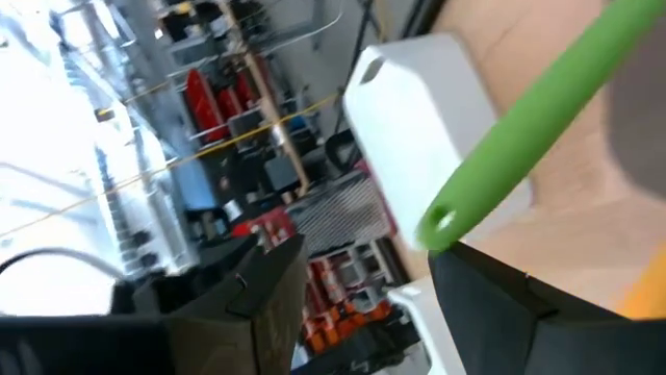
* **gripper move toward the slim lime-green plastic spoon:** right 0.034 m, then up 0.040 m, then back 0.016 m
